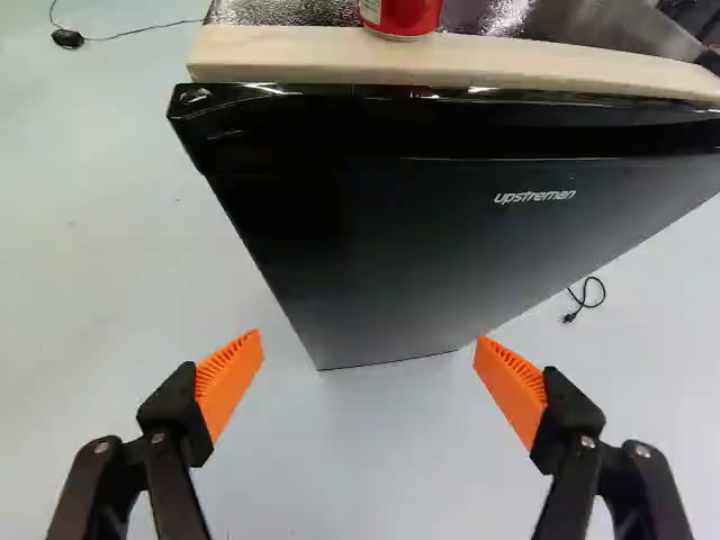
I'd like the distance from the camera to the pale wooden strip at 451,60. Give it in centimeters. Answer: 17.3 centimeters
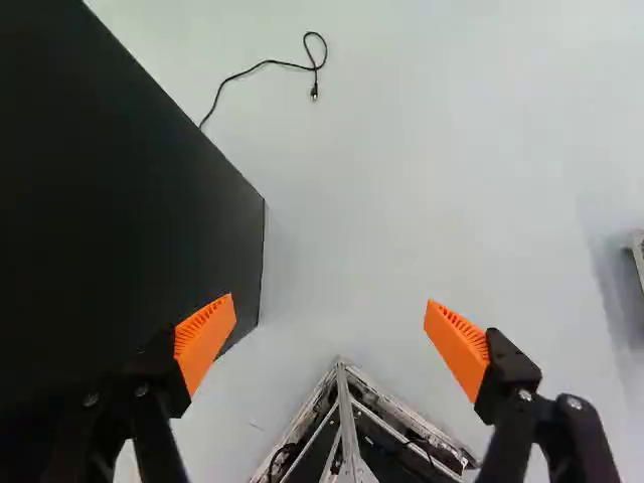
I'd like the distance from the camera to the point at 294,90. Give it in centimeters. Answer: 95.3 centimeters
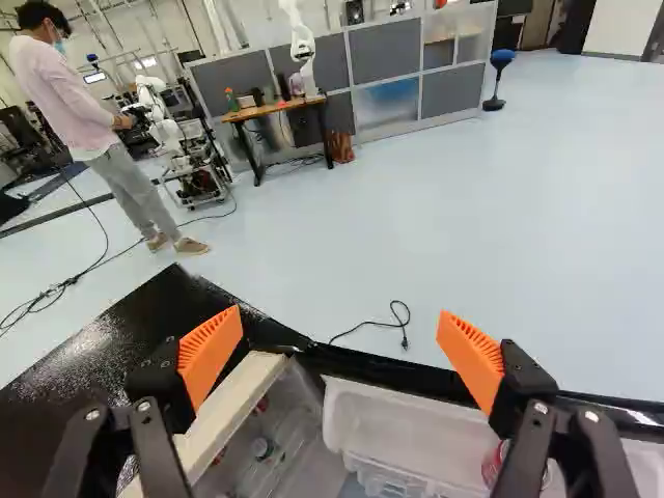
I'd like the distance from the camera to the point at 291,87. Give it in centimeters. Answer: 271.6 centimeters
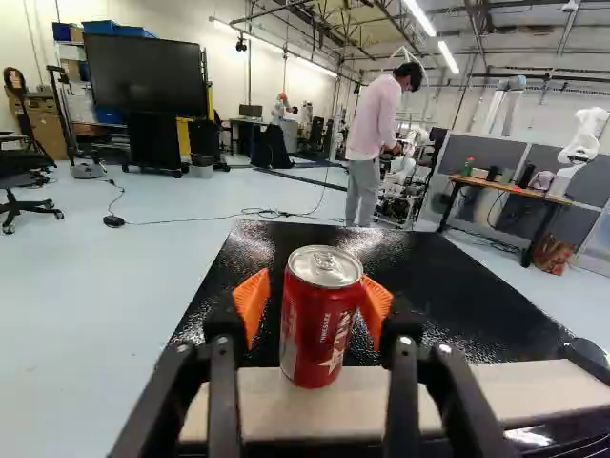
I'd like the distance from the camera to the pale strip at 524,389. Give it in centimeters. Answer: 20.3 centimeters
